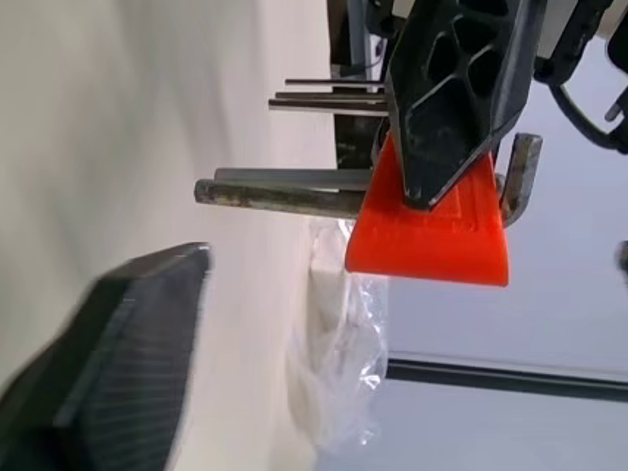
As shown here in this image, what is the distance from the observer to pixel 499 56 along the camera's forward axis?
11.1 centimetres

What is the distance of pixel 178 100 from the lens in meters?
0.248

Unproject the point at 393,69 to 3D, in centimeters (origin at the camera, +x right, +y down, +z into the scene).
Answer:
(1.6, -3.3, 11.6)

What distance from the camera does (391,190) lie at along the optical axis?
0.114 m

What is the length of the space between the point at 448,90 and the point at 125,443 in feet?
0.275

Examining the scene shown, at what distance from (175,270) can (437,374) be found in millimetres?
948

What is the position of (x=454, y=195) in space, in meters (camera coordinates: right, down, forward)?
(0.027, -0.008, 0.111)

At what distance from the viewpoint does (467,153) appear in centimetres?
10.9

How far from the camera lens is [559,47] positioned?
0.540ft

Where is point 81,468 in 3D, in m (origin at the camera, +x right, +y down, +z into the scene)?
(-0.024, 0.025, 0.061)

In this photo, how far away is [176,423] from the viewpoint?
0.088 metres

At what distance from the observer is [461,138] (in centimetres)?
11.0

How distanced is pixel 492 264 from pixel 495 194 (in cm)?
1.7

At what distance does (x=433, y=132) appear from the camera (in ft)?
0.361

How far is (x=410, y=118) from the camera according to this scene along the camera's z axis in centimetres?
11.0
